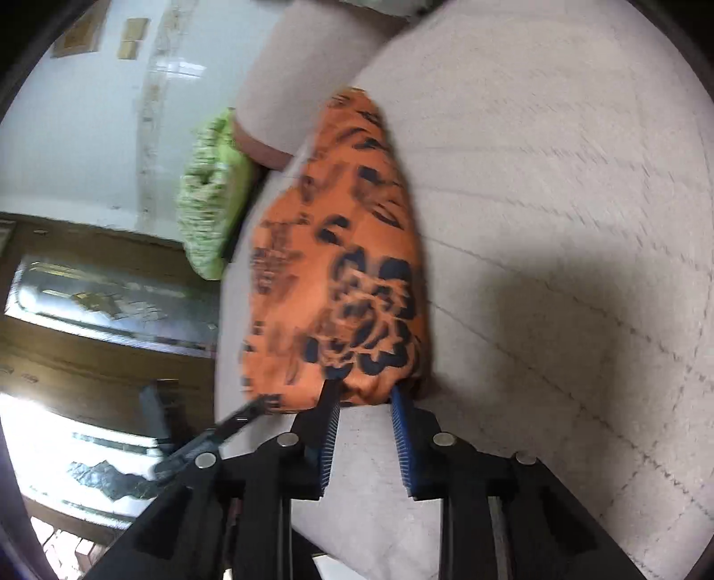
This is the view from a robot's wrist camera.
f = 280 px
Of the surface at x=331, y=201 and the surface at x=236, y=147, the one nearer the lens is the surface at x=331, y=201.
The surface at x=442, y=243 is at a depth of 15 cm.
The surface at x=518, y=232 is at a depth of 11 cm.
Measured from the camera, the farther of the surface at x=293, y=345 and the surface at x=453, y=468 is the surface at x=293, y=345.
